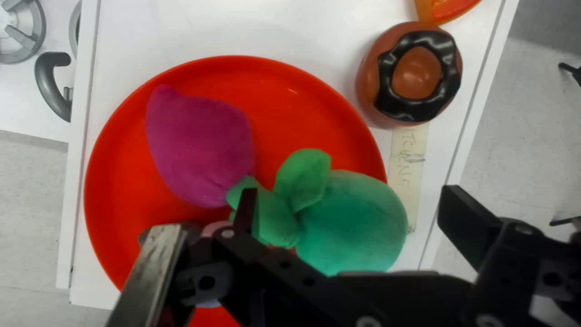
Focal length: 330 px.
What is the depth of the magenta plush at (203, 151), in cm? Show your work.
Actual size ≈ 6.1 cm
Opposite edges: (146, 135), (254, 166)
Size in pixels = √((254 - 146)² + (166 - 135)²) = 112 px
Distance from the camera = focal length × actual size / size in pixels = 330 × 6.1 / 112 = 18.0 cm
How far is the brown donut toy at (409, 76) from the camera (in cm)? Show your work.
Actual size ≈ 5.8 cm
Opposite edges: (390, 120), (432, 24)
Size in pixels = √((432 - 390)² + (120 - 24)²) = 105 px
Distance from the camera = focal length × actual size / size in pixels = 330 × 5.8 / 105 = 18.2 cm
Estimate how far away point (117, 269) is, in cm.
20.6
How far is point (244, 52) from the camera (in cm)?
21.0
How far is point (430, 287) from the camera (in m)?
0.091
